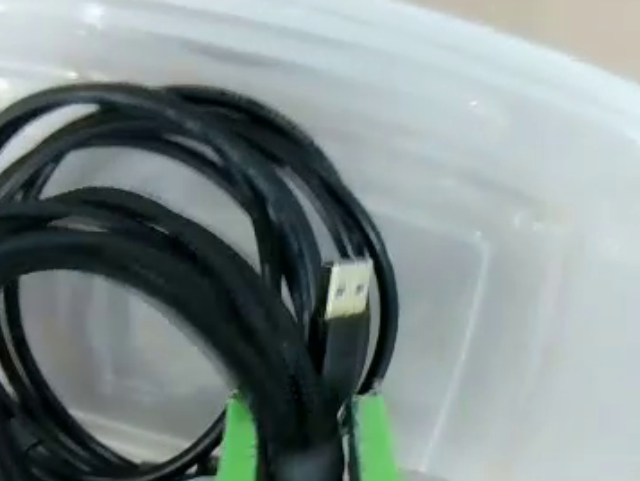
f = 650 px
What's the camera depth reading for the spot at pixel (232, 27), in m? Answer: 0.23 m
Estimate depth: the spot at pixel (631, 17). (in m) Answer: 0.22 m
i need the depth for the spot at pixel (74, 162)
(in m) Answer: 0.23 m
Estimate how far from the lens the spot at pixel (364, 42) is. (in m) Answer: 0.23 m
Depth to the spot at pixel (569, 70), please. (in m) Answer: 0.23 m
What's the depth of the spot at pixel (266, 45) in this frame, in m? Answer: 0.23 m
